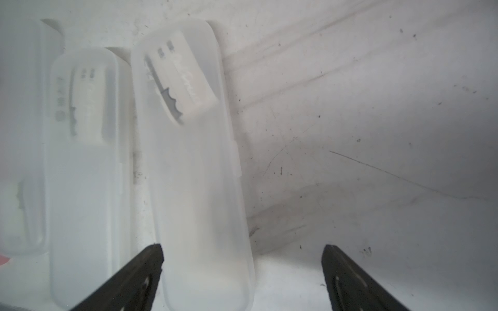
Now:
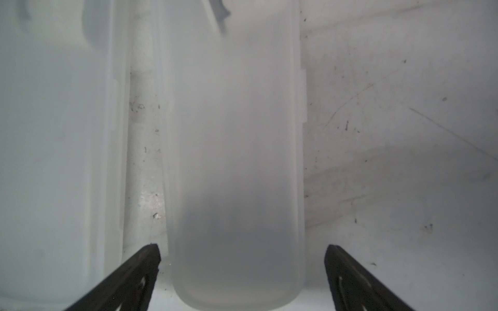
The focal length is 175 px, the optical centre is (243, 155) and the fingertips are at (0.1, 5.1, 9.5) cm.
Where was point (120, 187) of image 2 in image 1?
[130, 230]
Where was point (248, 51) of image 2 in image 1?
[199, 132]
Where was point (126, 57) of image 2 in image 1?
[129, 143]
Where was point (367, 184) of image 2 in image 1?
[305, 215]
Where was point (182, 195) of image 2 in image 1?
[165, 235]
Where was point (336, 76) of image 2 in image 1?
[267, 135]
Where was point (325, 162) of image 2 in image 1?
[268, 201]
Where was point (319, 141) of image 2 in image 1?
[261, 185]
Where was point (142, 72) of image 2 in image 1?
[139, 151]
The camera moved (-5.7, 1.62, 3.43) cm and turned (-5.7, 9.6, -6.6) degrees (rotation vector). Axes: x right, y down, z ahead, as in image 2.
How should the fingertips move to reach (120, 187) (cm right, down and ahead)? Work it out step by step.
Same point in image 1: (130, 230)
Lens distortion: small
With the camera's turn undone = (130, 230) rotated by (5.7, -9.6, 6.6) degrees = (80, 203)
Shift in x = 80 - 120 = -40 px
Pixels from centre = 80 - 243 = -163 px
Depth = (focal length * move right - pixels from centre * move ahead) / shift = (175 * (-5.7) - (-163) * 3.43) / (-40) = (-997.5 - (-559.09)) / (-40) = -438.41 / (-40) = 11.0 cm
Right of the camera = (x - centre x) * depth / focal length = (120 - 243) * 11.0 / 175 = -7.7 cm
Down from the camera = (y - centre y) * depth / focal length = (187 - 155) * 11.0 / 175 = 2.0 cm
From the fingertips = (right, down, depth) - fingertips = (-7.7, 2.0, 11.0) - (0.1, 5.1, 9.5) = (-7.8, -3.1, 1.5) cm
If I closed now, would that point be between the fingertips? no
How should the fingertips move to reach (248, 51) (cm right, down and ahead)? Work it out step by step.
Same point in image 1: (199, 132)
Lens distortion: small
With the camera's turn undone = (199, 132) rotated by (5.7, -9.6, 6.6) degrees = (169, 105)
Shift in x = 169 - 248 = -79 px
Pixels from centre = 169 - 243 = -74 px
Depth = (focal length * move right - pixels from centre * move ahead) / shift = (175 * (-5.7) - (-74) * 3.43) / (-79) = (-997.5 - (-253.82)) / (-79) = -743.68 / (-79) = 9.4 cm
Right of the camera ≈ 0.3 cm
Down from the camera ≈ -5.2 cm
From the fingertips = (right, down, depth) - fingertips = (0.3, -5.2, 9.4) - (0.1, 5.1, 9.5) = (0.2, -10.3, -0.1) cm
If I closed now, would that point be between the fingertips? no
